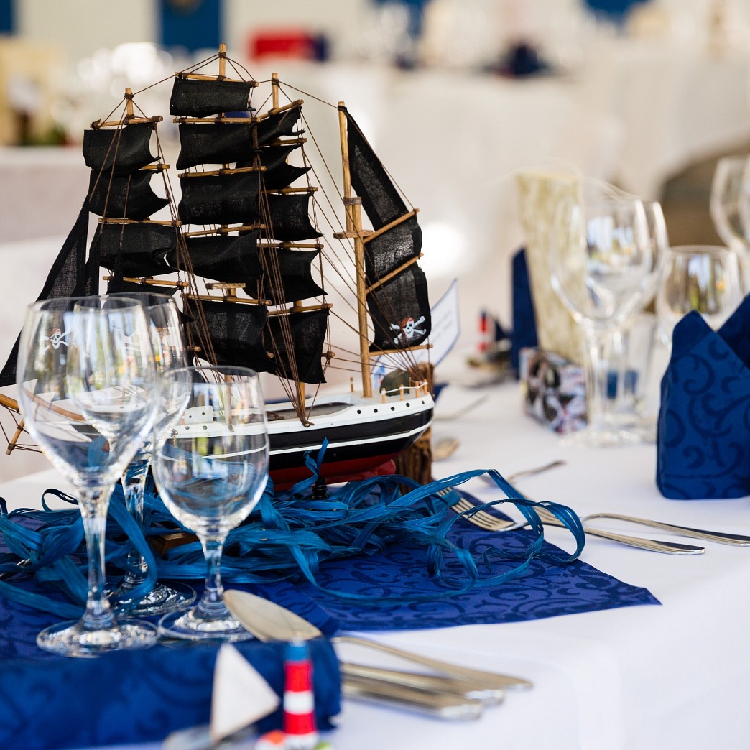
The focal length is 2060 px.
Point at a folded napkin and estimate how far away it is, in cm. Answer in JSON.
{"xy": [68, 698], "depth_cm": 111.1}
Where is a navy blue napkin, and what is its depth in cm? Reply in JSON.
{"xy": [307, 600], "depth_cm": 131.7}
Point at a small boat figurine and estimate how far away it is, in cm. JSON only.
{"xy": [264, 265], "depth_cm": 142.0}
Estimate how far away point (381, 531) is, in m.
1.410
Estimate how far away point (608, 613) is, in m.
1.284
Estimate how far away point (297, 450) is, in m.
1.450
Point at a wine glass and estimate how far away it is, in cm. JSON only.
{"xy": [88, 433], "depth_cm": 122.5}
